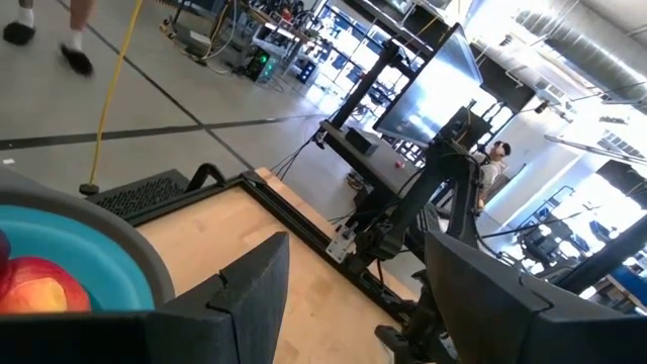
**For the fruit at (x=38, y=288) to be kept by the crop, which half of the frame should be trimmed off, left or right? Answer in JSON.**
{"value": "right"}

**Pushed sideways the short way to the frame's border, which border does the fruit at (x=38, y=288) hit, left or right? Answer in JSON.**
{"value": "left"}

